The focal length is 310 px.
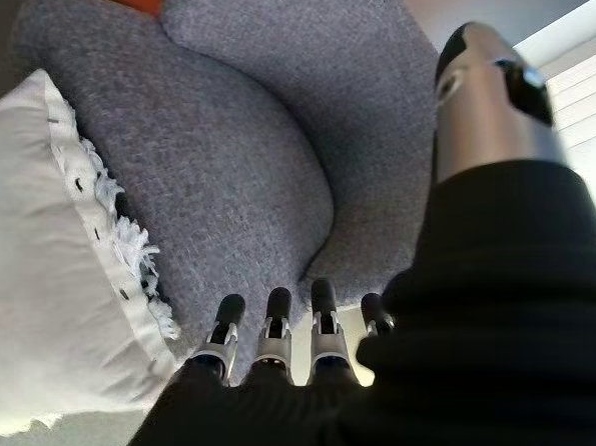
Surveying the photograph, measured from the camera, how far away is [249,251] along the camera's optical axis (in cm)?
48.8

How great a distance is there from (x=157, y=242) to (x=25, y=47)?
0.317 m

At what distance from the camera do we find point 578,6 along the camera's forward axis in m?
0.735

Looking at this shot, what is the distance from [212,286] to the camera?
42.2 centimetres

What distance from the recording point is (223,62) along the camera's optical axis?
25.93 inches

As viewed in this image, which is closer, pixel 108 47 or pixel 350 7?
pixel 108 47

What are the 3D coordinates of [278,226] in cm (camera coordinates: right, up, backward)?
(-3.5, -0.6, -57.2)

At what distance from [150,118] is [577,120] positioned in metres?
1.748

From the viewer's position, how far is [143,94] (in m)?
0.446

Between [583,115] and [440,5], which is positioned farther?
[583,115]

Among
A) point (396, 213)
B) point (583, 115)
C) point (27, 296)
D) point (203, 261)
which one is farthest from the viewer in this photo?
point (583, 115)

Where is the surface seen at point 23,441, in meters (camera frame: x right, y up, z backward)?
(-0.434, -0.347, -0.478)

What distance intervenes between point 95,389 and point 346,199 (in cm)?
65.1

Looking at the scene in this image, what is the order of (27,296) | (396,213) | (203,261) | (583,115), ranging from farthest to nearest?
(583,115) > (396,213) > (203,261) > (27,296)

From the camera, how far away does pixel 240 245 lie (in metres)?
0.479

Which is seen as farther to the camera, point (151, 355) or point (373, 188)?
point (373, 188)

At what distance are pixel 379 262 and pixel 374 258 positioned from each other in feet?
0.054

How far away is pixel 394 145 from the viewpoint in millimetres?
800

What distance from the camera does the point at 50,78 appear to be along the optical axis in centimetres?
36.1

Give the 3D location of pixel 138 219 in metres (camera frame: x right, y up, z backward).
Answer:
(-0.209, 0.005, -0.405)

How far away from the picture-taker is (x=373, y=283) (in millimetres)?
511

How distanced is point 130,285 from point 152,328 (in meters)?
0.058

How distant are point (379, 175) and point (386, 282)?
369 mm
